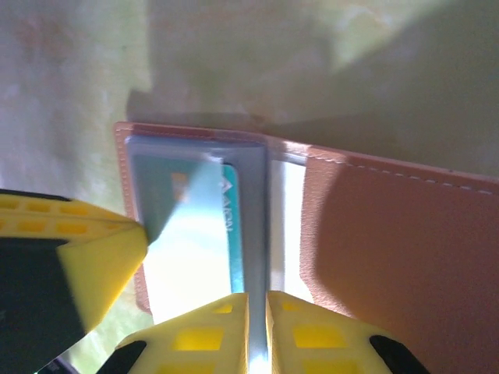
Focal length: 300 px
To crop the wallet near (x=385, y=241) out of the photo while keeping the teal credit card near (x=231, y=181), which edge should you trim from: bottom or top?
bottom
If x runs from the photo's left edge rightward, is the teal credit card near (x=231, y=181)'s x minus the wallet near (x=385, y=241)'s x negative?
yes
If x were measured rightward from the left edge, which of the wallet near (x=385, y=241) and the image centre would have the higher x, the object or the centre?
the object
